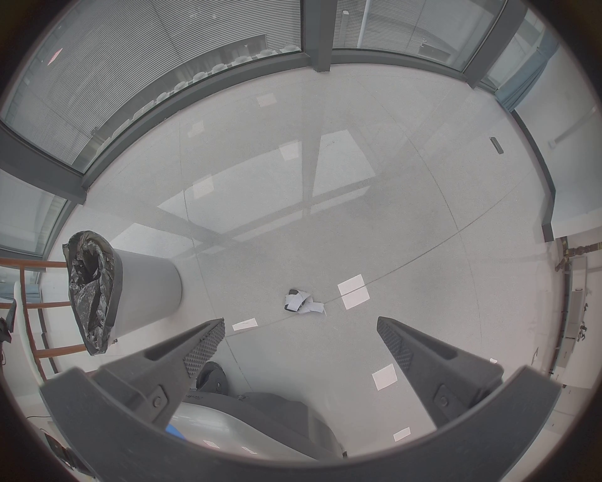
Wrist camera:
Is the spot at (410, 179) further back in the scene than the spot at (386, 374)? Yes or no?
Yes

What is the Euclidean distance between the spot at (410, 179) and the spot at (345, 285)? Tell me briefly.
About 0.366 m, straight-line.

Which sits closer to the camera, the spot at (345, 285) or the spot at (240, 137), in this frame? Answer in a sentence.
The spot at (345, 285) is the nearer one.

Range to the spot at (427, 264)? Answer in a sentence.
I'd say 0.371 m.

